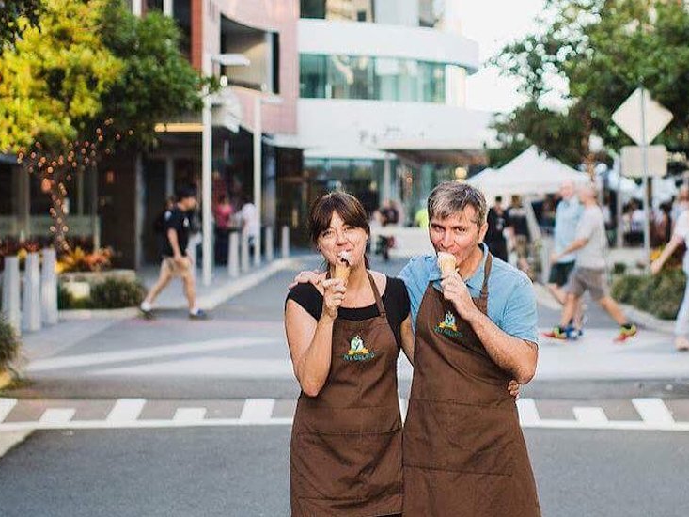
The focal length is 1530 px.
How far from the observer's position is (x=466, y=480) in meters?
4.71

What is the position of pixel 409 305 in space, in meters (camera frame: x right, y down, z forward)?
(0.21, 0.15, 4.94)

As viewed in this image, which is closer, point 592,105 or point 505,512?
point 505,512

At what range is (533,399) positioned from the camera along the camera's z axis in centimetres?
1240

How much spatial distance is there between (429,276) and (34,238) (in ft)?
100

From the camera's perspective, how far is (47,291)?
19.8m

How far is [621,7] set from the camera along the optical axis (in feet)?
116

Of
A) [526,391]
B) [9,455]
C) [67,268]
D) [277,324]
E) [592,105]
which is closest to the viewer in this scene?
[9,455]

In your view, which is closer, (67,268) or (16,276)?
(16,276)

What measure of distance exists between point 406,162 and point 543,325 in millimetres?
48575

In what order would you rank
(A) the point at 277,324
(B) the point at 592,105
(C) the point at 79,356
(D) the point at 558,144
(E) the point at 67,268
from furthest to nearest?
(D) the point at 558,144 > (B) the point at 592,105 > (E) the point at 67,268 > (A) the point at 277,324 > (C) the point at 79,356

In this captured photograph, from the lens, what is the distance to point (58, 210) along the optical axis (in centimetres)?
2476

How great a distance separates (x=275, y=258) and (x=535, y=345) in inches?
1733

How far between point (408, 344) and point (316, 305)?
32 cm

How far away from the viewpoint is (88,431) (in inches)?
428

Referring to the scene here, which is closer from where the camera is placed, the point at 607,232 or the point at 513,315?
the point at 513,315

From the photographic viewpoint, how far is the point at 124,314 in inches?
844

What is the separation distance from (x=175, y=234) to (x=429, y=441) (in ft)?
51.5

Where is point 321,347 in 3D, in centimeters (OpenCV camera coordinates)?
(-7, 27, 467)

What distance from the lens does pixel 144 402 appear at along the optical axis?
12.2 meters

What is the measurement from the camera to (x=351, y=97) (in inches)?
2679

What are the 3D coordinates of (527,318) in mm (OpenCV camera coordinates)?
(574, 187, 4780)

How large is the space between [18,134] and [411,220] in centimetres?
5067
